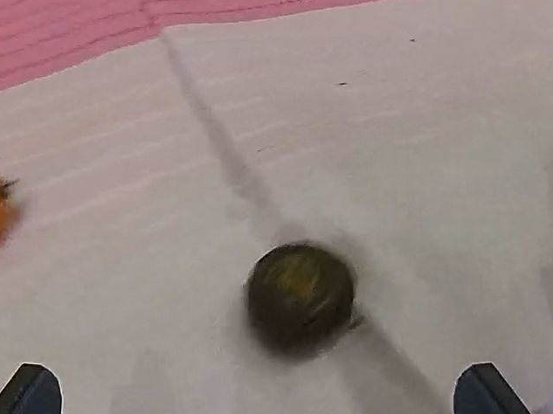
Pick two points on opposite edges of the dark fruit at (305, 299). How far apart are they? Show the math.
Actual size ≈ 3.4 cm
Edge pixels: (245, 299), (354, 299)
Size in pixels = 354 - 245 = 109 px
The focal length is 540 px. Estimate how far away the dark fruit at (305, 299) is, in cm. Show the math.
Depth = focal length × actual size / size in pixels = 540 × 3.4 / 109 = 16.8 cm
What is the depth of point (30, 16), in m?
0.292
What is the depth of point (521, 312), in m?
0.185
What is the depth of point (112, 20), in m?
0.288
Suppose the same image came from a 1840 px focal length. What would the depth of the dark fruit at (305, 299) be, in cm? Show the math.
Depth = focal length × actual size / size in pixels = 1840 × 3.4 / 109 = 57.4 cm
